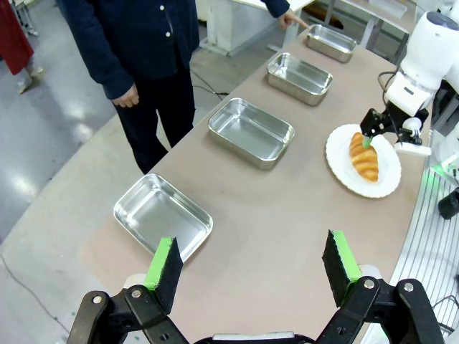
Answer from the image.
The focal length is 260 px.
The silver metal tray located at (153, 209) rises 5.0 centimetres from the table.
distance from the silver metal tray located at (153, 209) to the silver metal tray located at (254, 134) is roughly 30.0 centimetres
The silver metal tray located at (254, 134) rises 5.0 centimetres from the table.
